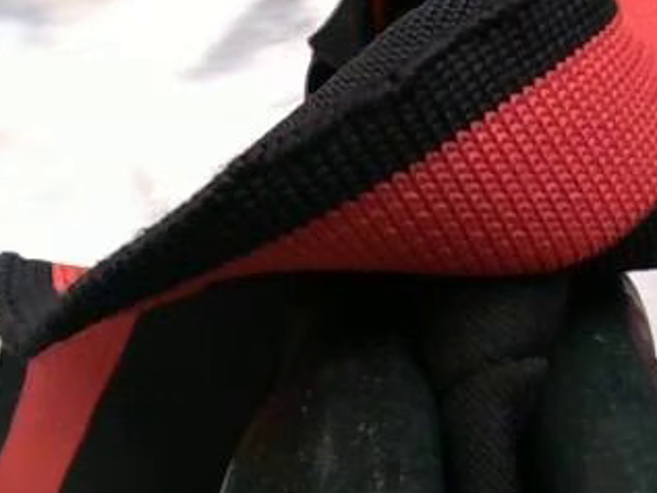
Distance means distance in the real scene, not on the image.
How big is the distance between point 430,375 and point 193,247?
2.1 centimetres

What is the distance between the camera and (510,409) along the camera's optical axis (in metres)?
0.06

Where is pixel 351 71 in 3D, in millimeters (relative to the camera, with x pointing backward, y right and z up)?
(-63, 2, 13)

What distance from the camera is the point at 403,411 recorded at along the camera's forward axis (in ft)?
0.20

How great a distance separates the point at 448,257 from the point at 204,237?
0.02m

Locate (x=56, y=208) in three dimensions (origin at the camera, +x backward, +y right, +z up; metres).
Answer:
(-0.883, -0.279, 0.041)

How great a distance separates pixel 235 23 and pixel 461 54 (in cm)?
99.0

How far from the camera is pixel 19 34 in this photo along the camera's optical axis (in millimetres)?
992

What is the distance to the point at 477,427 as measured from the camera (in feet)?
0.21

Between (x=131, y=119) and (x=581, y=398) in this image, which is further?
(x=131, y=119)

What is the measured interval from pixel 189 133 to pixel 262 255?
2.911 ft

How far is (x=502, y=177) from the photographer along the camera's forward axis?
0.195 ft

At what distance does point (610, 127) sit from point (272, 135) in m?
0.03

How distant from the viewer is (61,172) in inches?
35.56

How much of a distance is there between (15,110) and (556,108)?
37.88 inches

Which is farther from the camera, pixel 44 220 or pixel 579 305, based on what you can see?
pixel 44 220

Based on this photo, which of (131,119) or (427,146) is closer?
(427,146)

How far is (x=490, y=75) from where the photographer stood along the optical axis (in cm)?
5.9

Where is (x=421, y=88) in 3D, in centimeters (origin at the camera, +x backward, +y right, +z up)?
(-5.8, 0.7, 1.1)

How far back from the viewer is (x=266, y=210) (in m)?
0.06

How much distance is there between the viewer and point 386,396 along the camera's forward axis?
6.2cm
